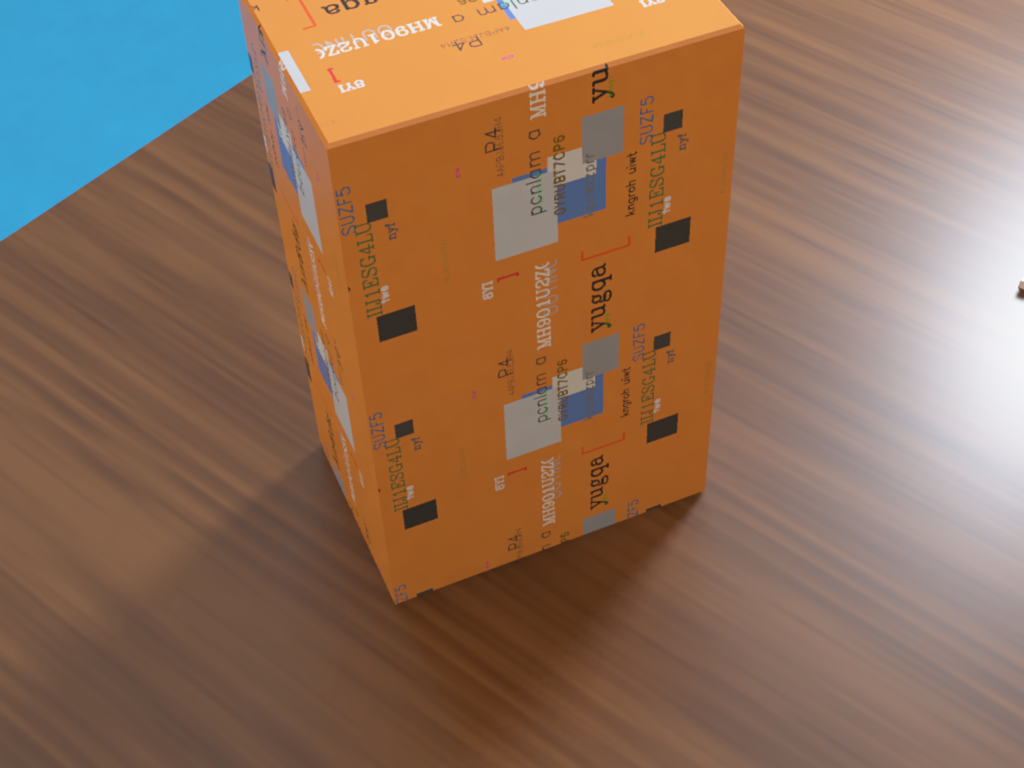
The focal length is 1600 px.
> closer one? the box at column 502, row 258 / pixel column 337, row 482
the box at column 502, row 258
> closer one? pixel column 668, row 90 / pixel column 513, row 522
pixel column 668, row 90
> closer one? pixel column 722, row 17 / pixel column 157, row 121
pixel column 722, row 17
> closer one? pixel column 258, row 199 / pixel column 613, row 126
pixel column 613, row 126
